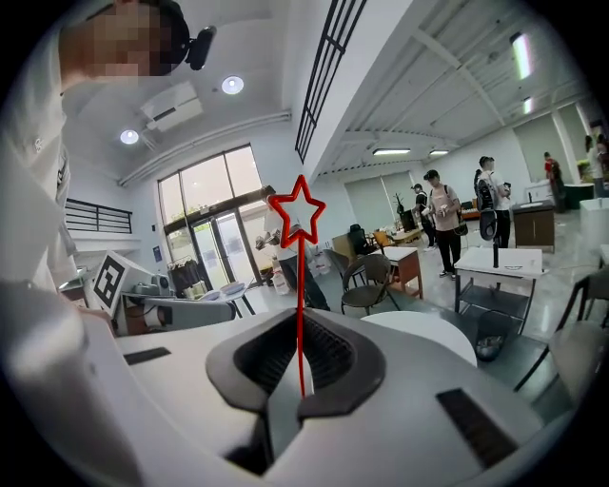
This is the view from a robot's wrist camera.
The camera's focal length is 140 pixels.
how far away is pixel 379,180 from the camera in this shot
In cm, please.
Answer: Its depth is about 469.2 cm.
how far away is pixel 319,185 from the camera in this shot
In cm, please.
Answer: Its depth is about 421.5 cm.
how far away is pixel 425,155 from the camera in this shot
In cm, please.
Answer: Its depth is about 393.0 cm.
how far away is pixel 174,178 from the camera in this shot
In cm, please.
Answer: Its depth is about 375.5 cm.
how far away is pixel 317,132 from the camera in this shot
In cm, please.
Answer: Its depth is about 232.7 cm.
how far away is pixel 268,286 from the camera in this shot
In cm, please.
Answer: Its depth is about 387.1 cm.
